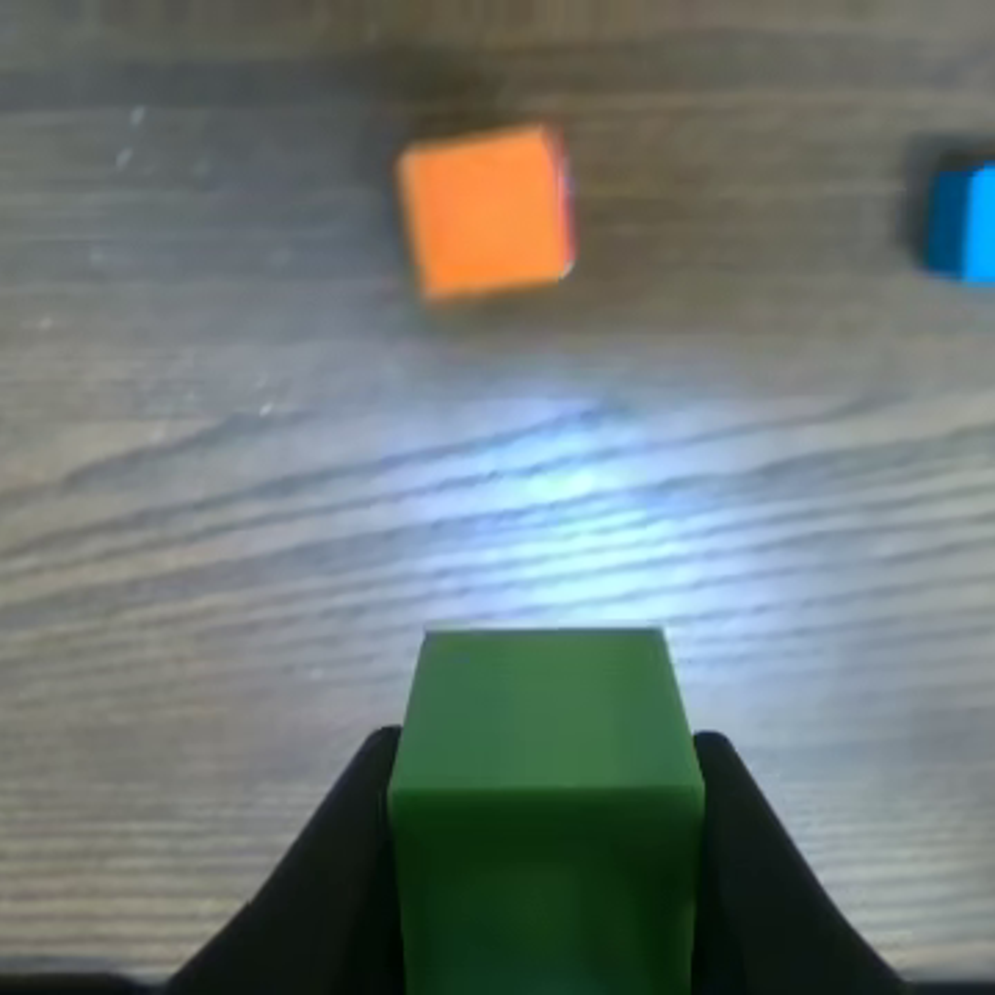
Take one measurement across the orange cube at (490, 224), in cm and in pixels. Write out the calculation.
Physical size ≈ 3.0 cm
Endpoints: (476, 136), (501, 289)
Size in pixels = √((501 - 476)² + (289 - 136)²) = 155 px
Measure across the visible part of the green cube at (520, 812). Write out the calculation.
Physical size ≈ 2.6 cm
Endpoints: (391, 812), (700, 812)
Size in pixels = 700 - 391 = 309 px
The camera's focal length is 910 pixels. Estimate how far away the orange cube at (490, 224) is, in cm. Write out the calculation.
Distance from the camera = focal length · physical size / size in pixels = 910 · 3.0 / 155 = 17.6 cm
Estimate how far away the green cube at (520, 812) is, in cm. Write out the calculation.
Distance from the camera = focal length · physical size / size in pixels = 910 · 2.6 / 309 = 7.7 cm
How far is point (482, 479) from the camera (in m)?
0.260
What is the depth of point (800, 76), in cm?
22.5
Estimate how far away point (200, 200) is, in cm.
23.9
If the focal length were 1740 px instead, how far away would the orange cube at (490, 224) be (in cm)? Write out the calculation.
Distance from the camera = focal length · physical size / size in pixels = 1740 · 3.0 / 155 = 33.7 cm
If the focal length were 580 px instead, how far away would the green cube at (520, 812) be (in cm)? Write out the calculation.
Distance from the camera = focal length · physical size / size in pixels = 580 · 2.6 / 309 = 4.9 cm
